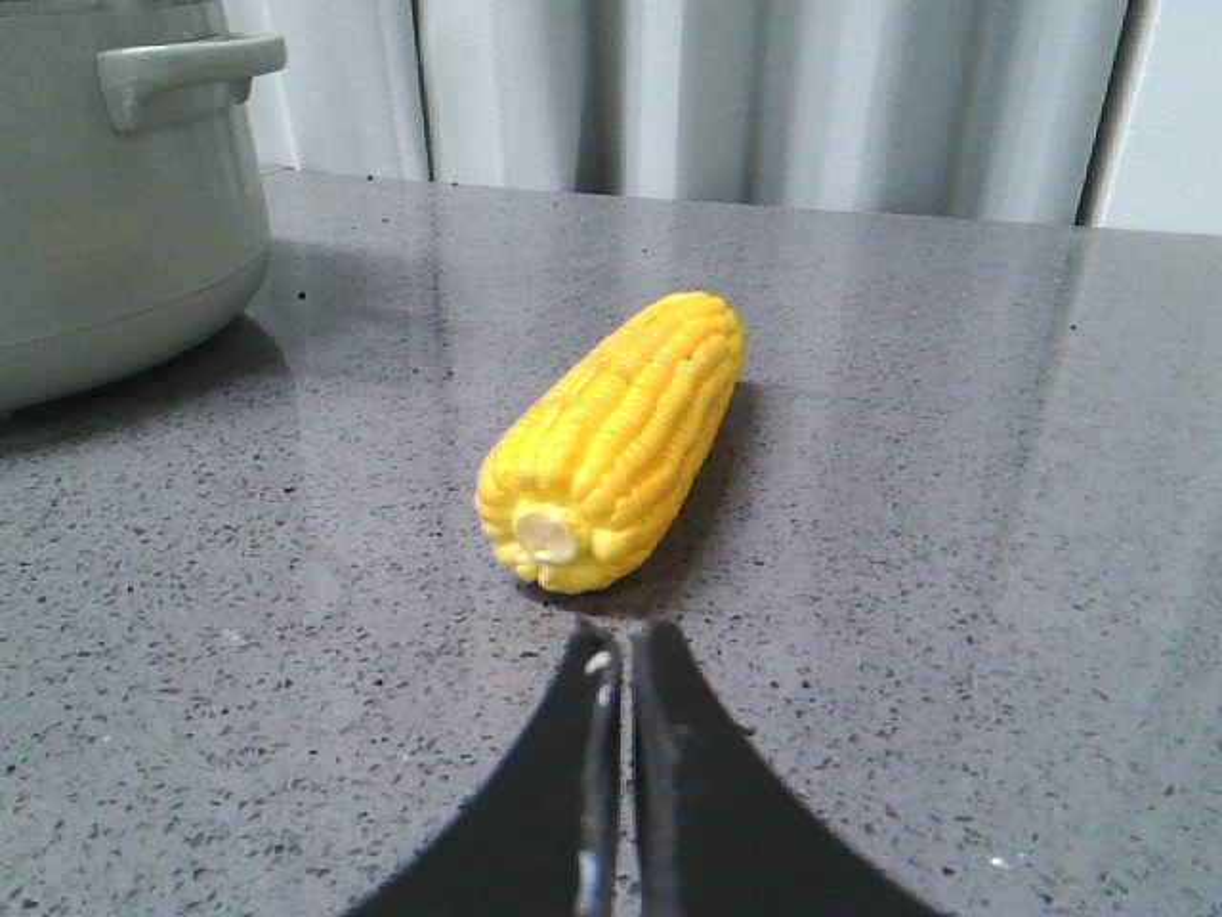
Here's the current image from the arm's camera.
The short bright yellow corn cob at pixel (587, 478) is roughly 4.9cm across.
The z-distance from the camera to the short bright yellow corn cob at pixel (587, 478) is 23.0cm.
